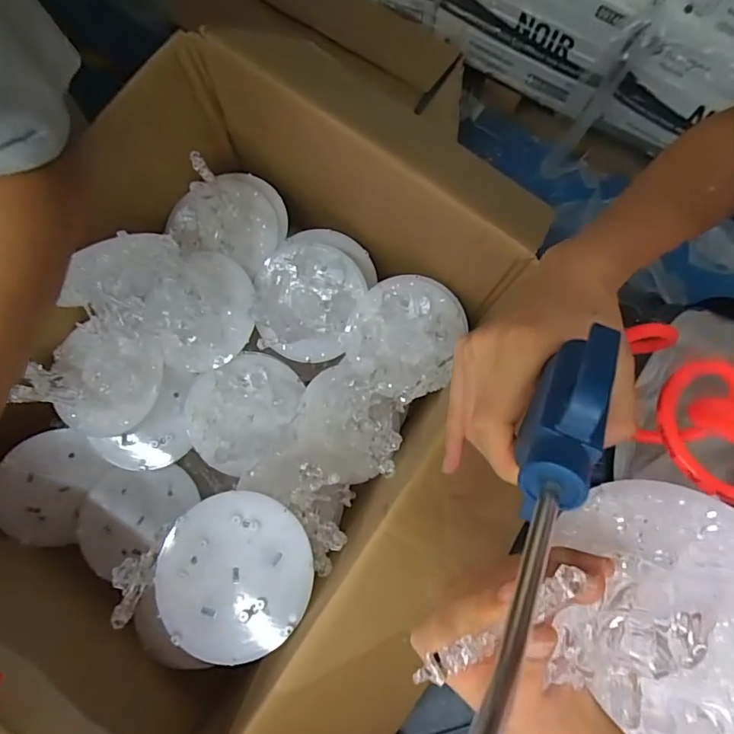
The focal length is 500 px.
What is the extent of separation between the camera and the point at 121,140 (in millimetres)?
449

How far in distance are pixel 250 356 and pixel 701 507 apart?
42.9cm

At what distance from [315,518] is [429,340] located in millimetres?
223

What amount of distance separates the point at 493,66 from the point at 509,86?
60 mm

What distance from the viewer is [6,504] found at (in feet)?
1.68

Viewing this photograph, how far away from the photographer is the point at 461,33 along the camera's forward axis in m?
1.08

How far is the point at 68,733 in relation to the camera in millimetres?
301

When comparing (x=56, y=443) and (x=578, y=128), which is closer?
(x=56, y=443)

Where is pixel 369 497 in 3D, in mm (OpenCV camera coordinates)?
(3, 138, 529)

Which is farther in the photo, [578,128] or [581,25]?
[578,128]

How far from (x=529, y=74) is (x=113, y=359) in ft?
3.38

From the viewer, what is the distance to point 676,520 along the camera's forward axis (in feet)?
0.71

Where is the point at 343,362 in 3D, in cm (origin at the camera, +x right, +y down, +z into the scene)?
(-2.6, -0.6, 55.8)

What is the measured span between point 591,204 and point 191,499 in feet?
3.63

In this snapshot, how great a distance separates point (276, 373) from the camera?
54.8cm

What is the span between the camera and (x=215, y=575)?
16.36 inches

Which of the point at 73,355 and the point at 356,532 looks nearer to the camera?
the point at 356,532

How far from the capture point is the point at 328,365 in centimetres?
56.2

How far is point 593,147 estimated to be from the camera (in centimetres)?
115.6

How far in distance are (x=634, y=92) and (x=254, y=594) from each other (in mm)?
1150

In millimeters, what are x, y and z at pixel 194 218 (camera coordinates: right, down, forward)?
(-196, -169, 567)

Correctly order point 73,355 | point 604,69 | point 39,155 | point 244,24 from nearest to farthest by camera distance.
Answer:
1. point 39,155
2. point 73,355
3. point 604,69
4. point 244,24

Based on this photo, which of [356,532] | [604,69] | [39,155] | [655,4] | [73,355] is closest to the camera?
[39,155]
